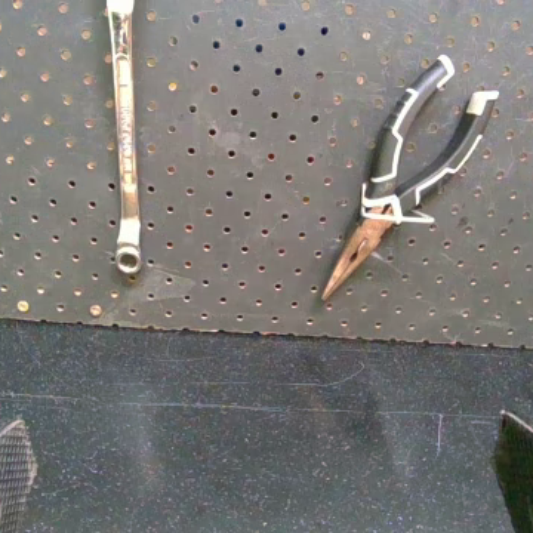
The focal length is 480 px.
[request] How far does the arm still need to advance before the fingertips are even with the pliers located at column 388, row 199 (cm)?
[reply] 23.4
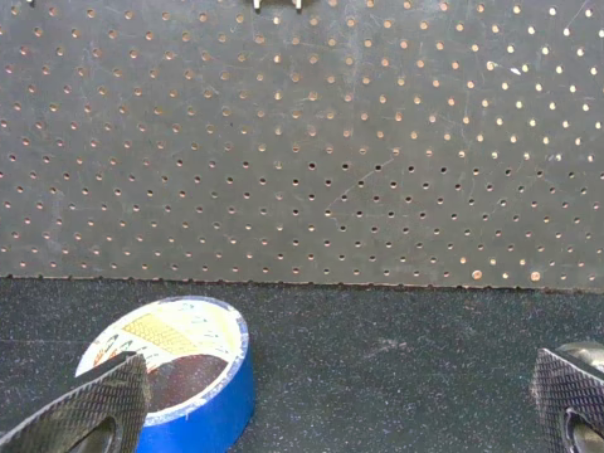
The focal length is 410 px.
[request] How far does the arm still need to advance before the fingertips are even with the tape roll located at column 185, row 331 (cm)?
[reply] 13.5
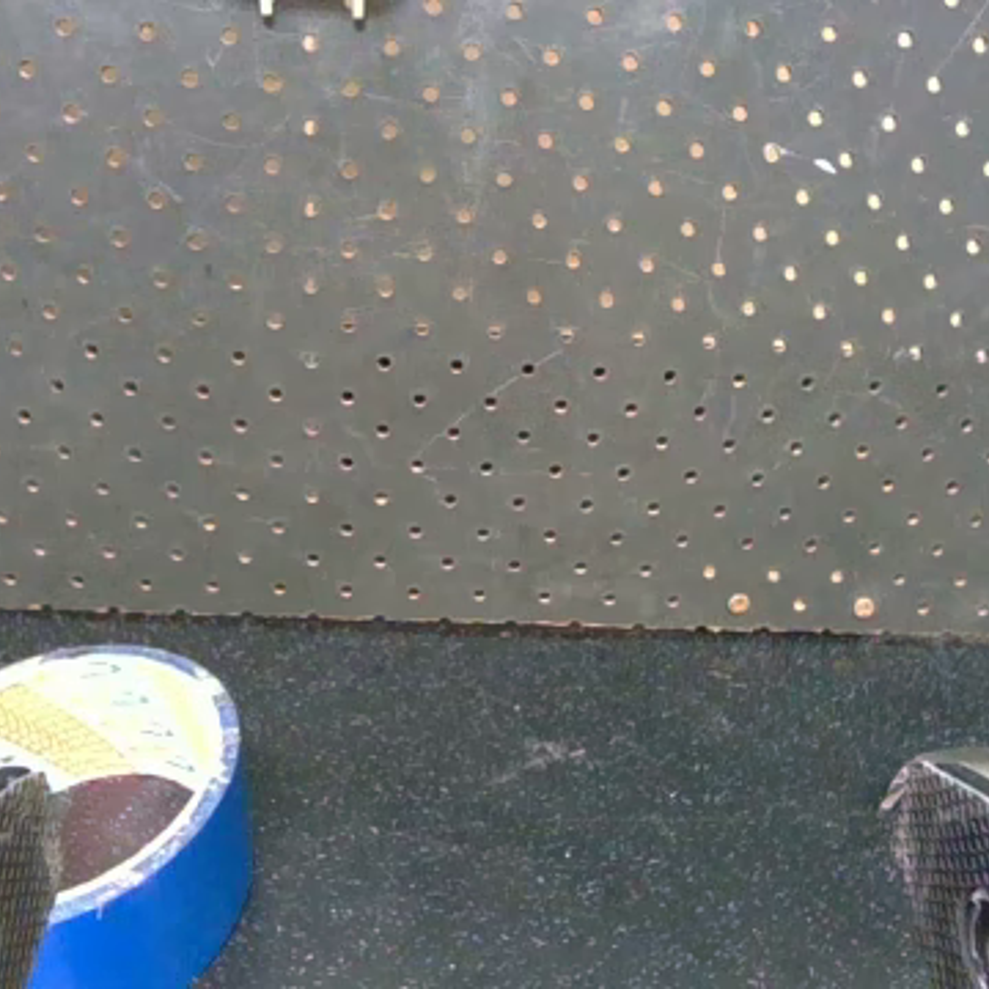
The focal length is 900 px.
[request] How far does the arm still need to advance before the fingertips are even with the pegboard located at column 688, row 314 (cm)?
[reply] 23.6
